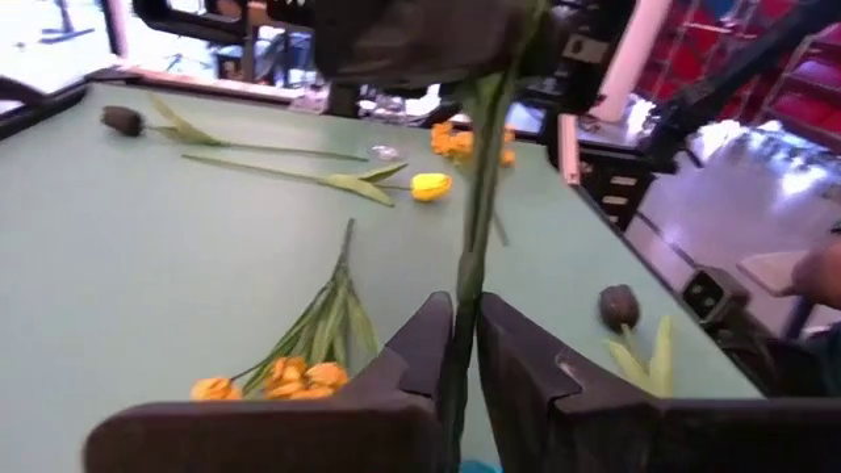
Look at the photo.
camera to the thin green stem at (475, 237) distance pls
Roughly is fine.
10 cm

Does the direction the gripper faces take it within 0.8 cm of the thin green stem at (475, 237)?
no

